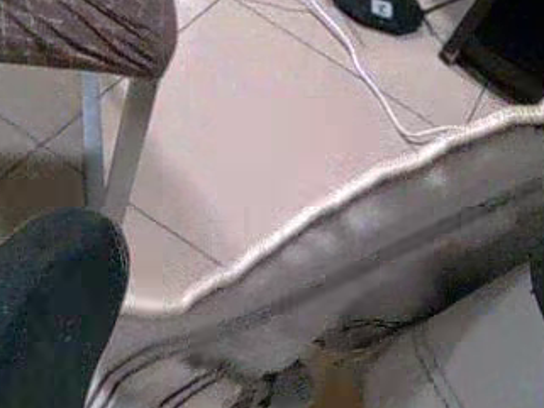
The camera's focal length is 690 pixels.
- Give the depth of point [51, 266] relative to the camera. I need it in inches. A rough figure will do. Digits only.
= 3
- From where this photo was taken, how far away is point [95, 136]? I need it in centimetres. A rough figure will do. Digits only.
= 101
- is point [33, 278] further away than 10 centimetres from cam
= No
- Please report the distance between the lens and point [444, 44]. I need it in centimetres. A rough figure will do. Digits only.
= 146
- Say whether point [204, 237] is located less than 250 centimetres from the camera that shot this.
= Yes
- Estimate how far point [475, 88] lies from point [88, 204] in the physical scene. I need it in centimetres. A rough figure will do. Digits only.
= 88
